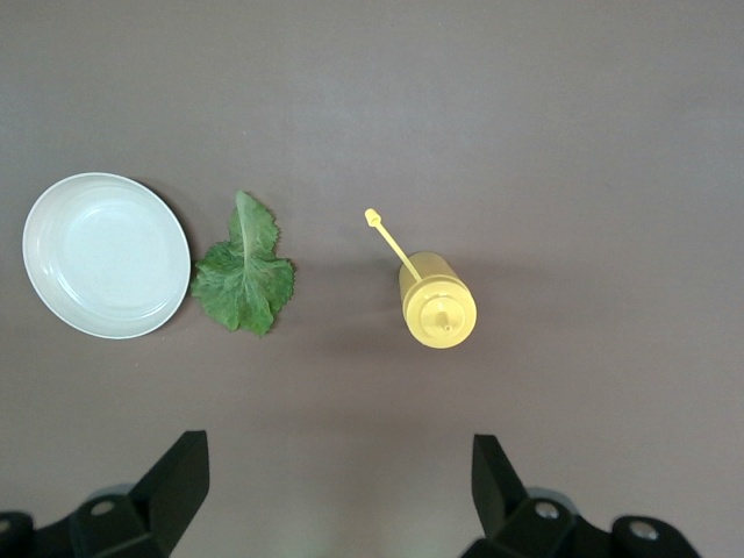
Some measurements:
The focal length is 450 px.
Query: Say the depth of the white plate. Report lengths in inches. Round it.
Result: 22
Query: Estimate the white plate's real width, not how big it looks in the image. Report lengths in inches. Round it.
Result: 8
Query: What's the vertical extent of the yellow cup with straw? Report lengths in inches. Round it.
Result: 7
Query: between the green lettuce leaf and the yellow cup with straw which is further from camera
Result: green lettuce leaf
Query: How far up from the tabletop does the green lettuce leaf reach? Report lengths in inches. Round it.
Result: 1
